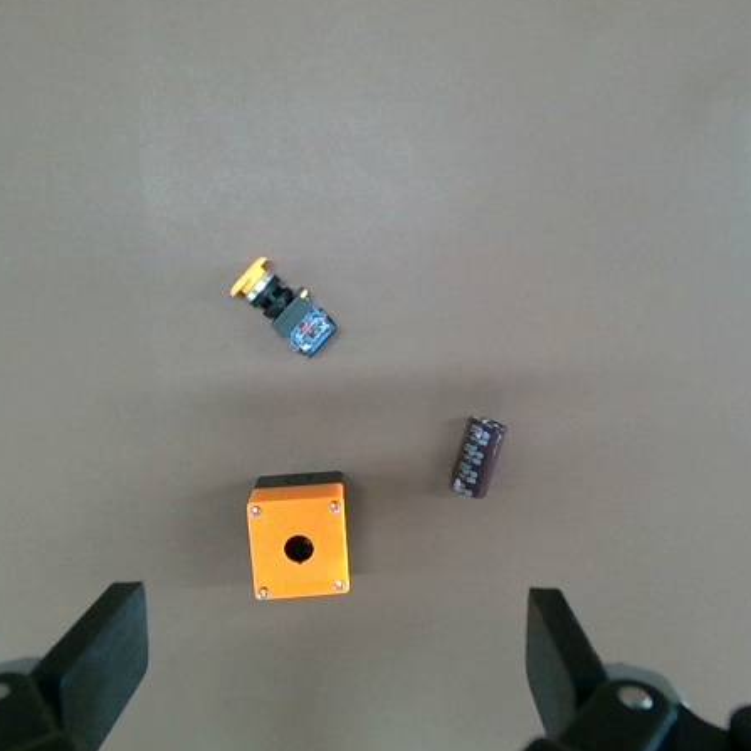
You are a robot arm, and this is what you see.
Question: Distance from the end of the fingers to the orange box at (298, 531), please.
Options: 330 millimetres | 661 millimetres
Answer: 330 millimetres

